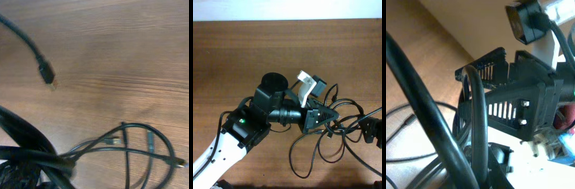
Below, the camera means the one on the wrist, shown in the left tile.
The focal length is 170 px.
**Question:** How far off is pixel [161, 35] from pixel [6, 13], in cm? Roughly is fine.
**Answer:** 69 centimeters

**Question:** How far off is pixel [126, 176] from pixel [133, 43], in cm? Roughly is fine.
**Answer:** 31 centimeters

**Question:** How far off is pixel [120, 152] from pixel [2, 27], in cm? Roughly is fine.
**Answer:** 71 centimeters

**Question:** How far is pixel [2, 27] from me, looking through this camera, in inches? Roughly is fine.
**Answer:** 30 inches

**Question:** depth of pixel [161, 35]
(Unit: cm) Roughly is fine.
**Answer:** 40 centimeters

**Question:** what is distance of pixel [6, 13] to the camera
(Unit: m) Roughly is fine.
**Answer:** 0.79 meters

